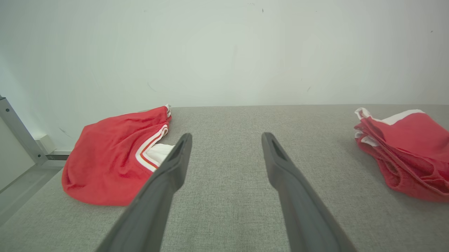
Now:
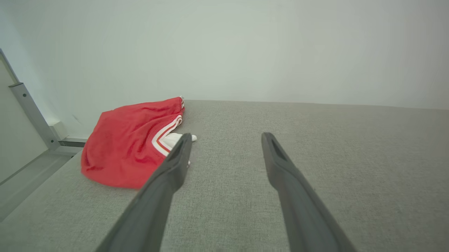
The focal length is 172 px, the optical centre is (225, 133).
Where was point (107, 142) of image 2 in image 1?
[89, 158]
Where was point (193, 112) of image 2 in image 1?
[180, 121]
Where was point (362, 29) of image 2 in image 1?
[345, 30]
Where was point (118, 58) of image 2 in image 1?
[103, 68]
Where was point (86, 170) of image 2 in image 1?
[67, 189]
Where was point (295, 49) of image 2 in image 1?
[281, 52]
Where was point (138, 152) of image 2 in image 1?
[121, 166]
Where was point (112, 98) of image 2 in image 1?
[99, 109]
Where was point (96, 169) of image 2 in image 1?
[77, 186]
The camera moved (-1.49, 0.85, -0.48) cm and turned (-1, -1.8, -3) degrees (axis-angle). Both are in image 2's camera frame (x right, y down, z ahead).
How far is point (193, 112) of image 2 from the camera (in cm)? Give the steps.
Match in image 1: (180, 121)
Lens distortion: small
With the camera's turn undone = (180, 121) rotated by (1, 1.8, 3) degrees = (186, 116)
Shift in x = 186 - 193 = -7 px, too small to triangulate
Depth ≈ 43.1 cm
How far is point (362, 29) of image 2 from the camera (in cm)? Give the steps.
Match in image 1: (345, 30)
Lens distortion: too large to triangulate
Depth ≈ 52.5 cm
